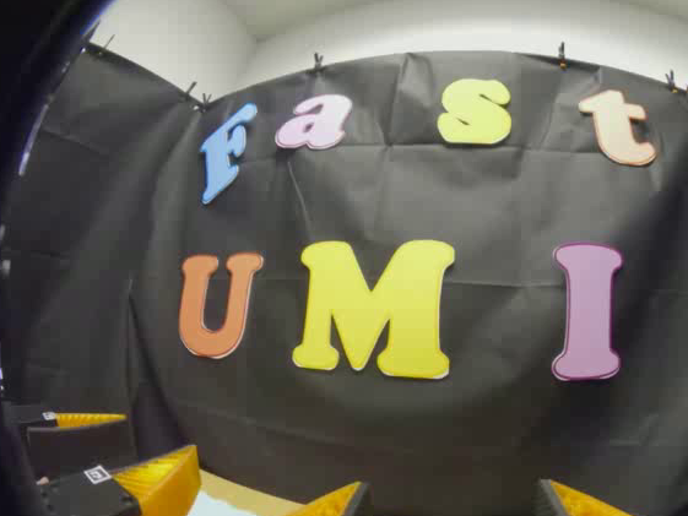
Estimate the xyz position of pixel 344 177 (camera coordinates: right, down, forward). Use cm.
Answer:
(-0.9, -24.2, 101.1)

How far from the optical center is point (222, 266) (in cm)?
109.1

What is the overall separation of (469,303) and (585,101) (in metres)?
0.80

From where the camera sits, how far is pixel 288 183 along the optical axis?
1.12 m

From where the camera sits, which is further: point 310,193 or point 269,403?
point 310,193

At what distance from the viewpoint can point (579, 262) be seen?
2.298 ft

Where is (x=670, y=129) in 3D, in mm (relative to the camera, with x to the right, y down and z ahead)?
(895, -508, 789)

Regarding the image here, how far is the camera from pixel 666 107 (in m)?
0.83

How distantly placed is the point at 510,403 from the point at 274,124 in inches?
47.78

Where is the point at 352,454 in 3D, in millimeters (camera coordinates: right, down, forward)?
(-3, 464, 728)

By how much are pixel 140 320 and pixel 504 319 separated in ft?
3.80

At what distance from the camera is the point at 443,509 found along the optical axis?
2.017 ft

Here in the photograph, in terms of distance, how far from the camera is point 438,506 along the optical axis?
62.0cm

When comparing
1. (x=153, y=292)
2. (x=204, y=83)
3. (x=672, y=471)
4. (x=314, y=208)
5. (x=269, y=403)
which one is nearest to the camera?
(x=672, y=471)

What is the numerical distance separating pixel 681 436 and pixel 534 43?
1.51 meters

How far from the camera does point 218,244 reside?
1.15 m

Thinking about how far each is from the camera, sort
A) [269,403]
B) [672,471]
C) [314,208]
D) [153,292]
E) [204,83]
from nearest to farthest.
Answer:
1. [672,471]
2. [269,403]
3. [314,208]
4. [153,292]
5. [204,83]

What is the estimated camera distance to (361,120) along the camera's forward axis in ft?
3.59

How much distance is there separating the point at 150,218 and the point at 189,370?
28.53 inches

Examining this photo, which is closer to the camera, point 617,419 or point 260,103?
point 617,419

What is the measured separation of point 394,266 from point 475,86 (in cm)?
68.5

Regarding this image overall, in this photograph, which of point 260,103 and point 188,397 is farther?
point 260,103

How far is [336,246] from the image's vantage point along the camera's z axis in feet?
3.02
